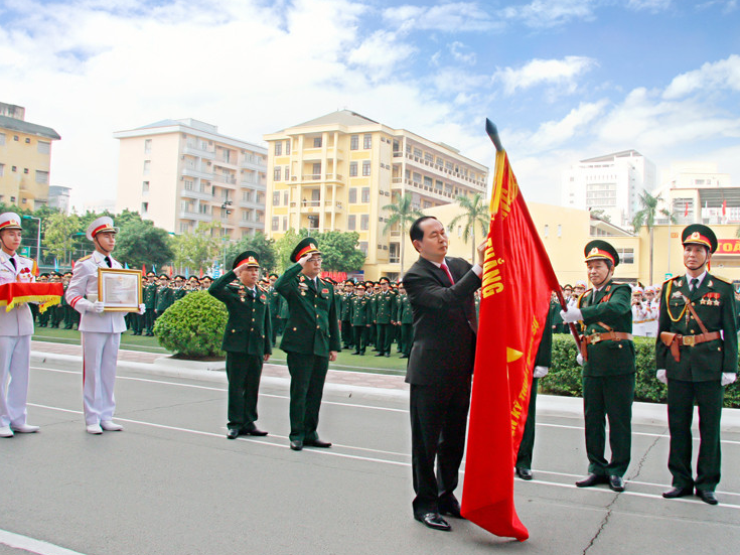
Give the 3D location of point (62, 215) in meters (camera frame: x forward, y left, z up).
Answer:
(54.08, 24.88, 5.06)

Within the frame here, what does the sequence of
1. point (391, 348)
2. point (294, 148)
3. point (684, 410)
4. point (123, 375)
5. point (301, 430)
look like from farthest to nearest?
point (294, 148), point (391, 348), point (123, 375), point (301, 430), point (684, 410)

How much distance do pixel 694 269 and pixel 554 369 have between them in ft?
15.6

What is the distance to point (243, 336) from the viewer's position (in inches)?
294

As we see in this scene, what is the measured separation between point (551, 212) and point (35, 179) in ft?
178

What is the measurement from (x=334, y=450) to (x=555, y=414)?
3.86 meters

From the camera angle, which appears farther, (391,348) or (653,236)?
(653,236)

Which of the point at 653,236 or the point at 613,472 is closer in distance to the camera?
the point at 613,472

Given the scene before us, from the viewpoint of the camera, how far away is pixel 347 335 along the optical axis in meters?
19.8

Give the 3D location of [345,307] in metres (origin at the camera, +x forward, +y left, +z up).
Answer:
(19.29, 0.70, -0.88)

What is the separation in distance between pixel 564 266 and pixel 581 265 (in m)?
1.46

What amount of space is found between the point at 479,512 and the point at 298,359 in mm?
3258

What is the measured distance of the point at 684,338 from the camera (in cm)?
543

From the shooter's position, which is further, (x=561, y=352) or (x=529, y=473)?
(x=561, y=352)

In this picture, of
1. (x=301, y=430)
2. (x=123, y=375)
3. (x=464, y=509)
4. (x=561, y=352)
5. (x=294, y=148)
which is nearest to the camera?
(x=464, y=509)

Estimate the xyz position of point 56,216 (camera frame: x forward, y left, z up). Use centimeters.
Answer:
(5220, 2449, 481)

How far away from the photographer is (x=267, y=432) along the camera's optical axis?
750cm

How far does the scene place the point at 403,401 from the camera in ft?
33.7

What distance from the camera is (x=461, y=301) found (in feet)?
14.3

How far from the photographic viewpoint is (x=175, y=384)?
1158cm

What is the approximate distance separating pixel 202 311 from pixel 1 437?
659 centimetres

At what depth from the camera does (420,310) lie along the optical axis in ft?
15.0

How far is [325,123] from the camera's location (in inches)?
2780
